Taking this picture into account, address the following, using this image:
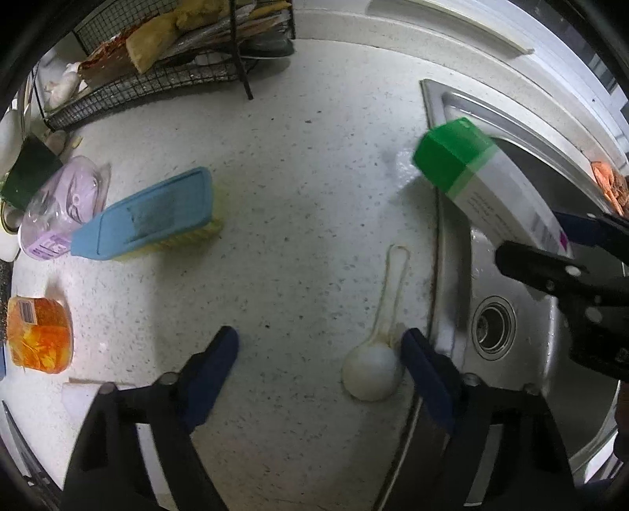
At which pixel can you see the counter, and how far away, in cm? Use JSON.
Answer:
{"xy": [294, 177], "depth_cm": 13.0}

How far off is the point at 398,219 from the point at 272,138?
9.3 cm

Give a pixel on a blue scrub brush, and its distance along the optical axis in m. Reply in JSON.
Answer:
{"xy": [148, 216], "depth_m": 0.098}

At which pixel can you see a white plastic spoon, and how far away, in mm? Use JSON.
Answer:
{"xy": [374, 366], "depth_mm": 105}

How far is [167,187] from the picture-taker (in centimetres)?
10.2

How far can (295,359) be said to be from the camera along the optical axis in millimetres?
106

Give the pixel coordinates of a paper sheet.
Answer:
[74,396]

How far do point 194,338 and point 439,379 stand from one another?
0.111 m

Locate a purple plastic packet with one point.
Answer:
(63, 204)

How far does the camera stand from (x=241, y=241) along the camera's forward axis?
0.120 meters

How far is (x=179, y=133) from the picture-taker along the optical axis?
0.469 ft

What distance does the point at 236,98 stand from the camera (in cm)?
15.1

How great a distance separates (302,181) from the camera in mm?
130

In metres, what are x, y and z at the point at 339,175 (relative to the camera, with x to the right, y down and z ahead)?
(0.012, -0.052, 0.131)

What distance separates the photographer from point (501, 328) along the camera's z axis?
0.111m

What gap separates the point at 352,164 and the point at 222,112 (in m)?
0.110

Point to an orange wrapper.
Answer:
(38, 333)

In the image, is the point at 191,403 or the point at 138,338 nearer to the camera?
the point at 191,403

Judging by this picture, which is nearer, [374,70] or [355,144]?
[355,144]

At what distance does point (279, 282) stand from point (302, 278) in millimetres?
11

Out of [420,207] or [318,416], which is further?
[420,207]

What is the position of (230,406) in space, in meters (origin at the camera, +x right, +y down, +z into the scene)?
(-0.043, 0.070, 0.099)

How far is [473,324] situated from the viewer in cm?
11.0
